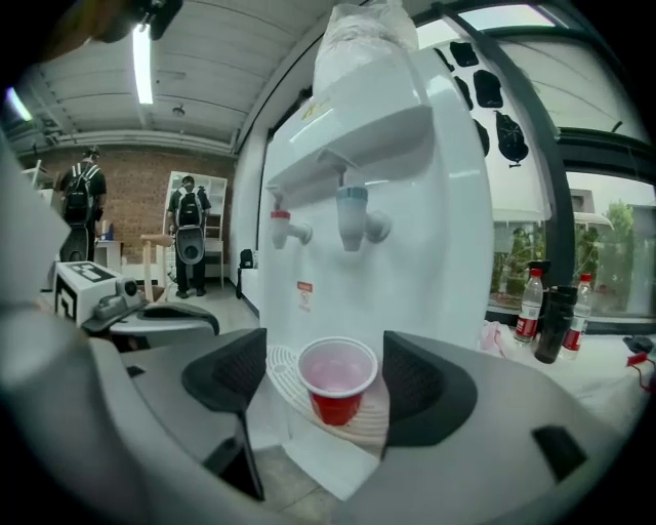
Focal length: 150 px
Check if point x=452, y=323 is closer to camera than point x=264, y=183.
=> Yes
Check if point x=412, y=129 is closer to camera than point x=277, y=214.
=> Yes
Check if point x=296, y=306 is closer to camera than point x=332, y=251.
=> No
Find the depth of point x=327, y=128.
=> 5.5in
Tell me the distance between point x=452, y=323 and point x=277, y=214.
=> 8.0in
